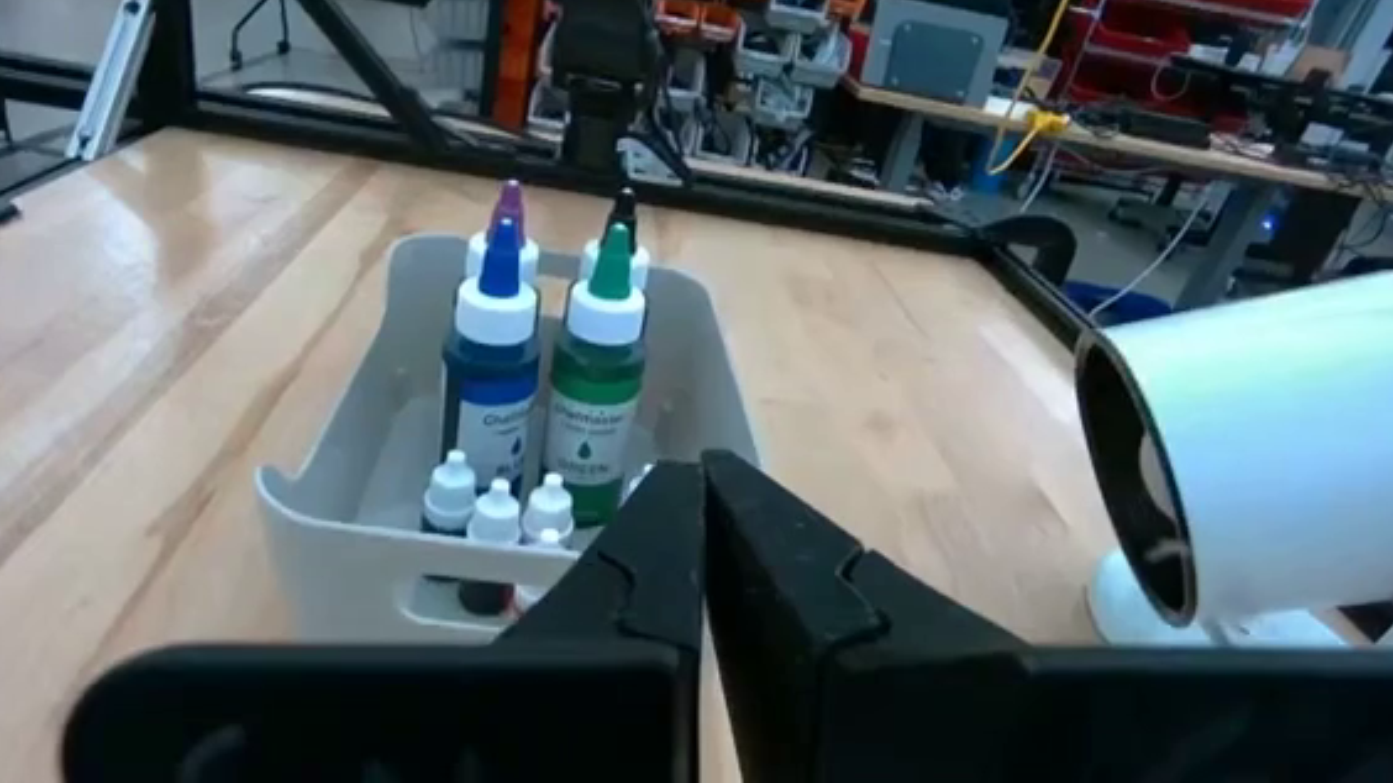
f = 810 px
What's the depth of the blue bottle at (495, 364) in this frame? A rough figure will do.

0.28m.

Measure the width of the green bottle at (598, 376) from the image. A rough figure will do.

0.03m.

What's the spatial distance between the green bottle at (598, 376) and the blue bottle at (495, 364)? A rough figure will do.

0.04m.

